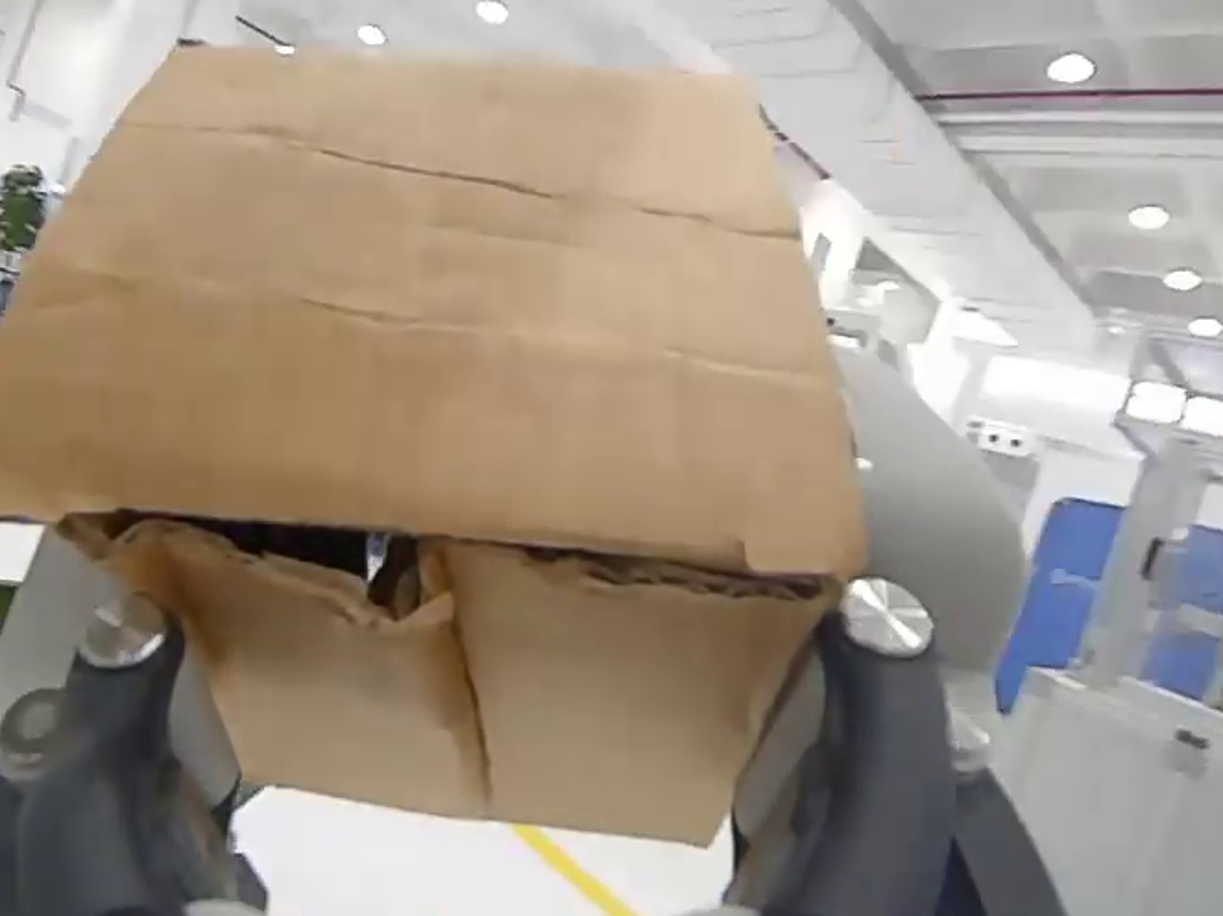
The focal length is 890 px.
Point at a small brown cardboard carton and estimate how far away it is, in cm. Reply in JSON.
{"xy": [508, 316], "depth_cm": 8.7}
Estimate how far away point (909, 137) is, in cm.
665.4
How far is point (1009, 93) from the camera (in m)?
6.36
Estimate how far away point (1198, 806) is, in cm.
209.6
